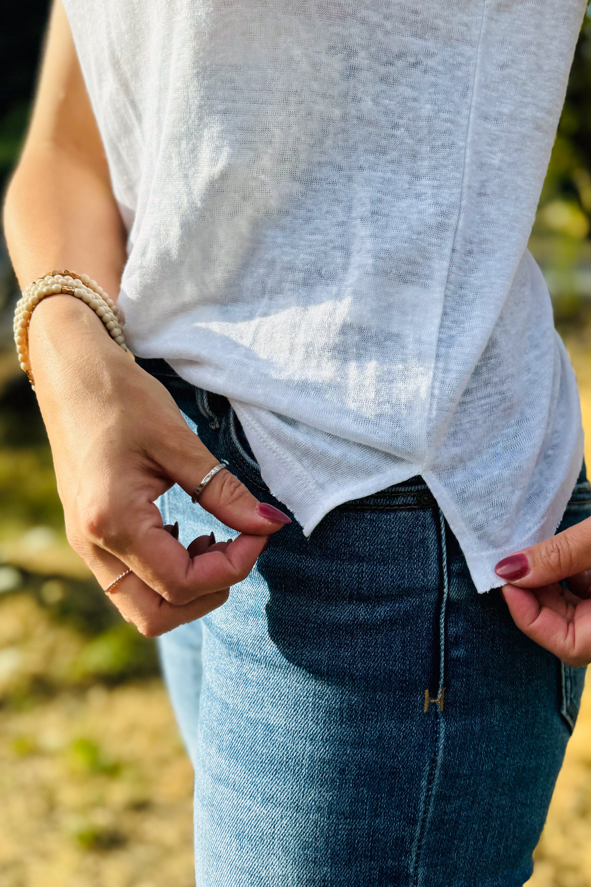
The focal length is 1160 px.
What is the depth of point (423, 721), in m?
0.68
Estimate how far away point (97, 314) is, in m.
0.71
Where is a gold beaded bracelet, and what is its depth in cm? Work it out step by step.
Location: (69, 289)
Endpoints: (14, 317), (115, 302)
Size in pixels = √((115 - 14)² + (317 - 302)²) = 102 px
True size ≈ 6.3 cm
Distance = focal length · true size / size in pixels = 1160 · 6.3 / 102 = 71.6 cm
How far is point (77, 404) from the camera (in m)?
0.66
